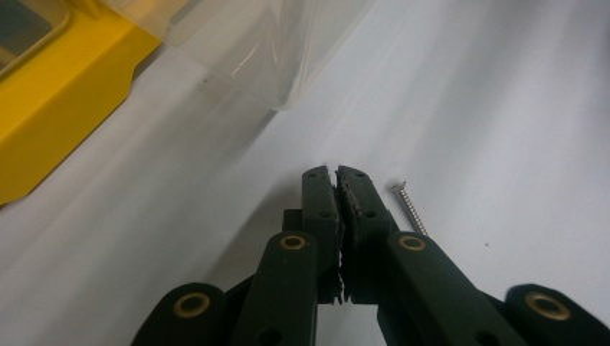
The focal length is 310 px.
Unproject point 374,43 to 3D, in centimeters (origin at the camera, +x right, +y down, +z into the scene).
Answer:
(3.3, -6.1, 14.6)

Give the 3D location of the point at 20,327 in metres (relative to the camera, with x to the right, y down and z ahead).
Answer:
(-0.086, 0.047, 0.094)

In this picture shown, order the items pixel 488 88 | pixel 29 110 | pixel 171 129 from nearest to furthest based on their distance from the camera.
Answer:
1. pixel 29 110
2. pixel 171 129
3. pixel 488 88

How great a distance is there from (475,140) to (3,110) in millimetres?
166

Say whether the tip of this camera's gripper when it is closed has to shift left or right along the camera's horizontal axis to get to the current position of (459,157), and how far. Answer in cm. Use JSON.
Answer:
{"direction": "right", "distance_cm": 5.5}

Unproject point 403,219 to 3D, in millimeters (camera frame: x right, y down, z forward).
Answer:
(37, 18, 118)

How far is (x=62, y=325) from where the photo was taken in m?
0.095

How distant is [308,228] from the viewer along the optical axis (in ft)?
0.238

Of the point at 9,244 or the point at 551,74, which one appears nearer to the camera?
the point at 9,244

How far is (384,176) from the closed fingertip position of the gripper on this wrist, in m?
0.025

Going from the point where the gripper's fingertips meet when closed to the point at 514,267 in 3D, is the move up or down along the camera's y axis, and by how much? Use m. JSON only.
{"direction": "down", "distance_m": 0.028}

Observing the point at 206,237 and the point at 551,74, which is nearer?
the point at 206,237

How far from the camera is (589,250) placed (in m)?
0.122

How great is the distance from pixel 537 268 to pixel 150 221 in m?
0.143

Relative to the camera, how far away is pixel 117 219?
0.107 meters

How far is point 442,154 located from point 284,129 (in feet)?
0.218

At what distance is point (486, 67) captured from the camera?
149 millimetres

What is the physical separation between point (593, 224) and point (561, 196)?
1.5 cm

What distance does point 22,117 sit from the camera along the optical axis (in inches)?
3.49

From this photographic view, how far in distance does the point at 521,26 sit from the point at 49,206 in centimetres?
22.5

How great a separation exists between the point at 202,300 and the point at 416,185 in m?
0.094

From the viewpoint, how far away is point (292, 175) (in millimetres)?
120

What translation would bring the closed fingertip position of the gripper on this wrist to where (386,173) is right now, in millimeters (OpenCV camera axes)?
(23, -7, 10)

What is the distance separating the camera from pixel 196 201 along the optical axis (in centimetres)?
11.2

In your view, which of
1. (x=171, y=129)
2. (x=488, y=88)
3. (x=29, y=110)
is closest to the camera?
(x=29, y=110)

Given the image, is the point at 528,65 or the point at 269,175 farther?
the point at 528,65

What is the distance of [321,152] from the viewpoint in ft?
0.408
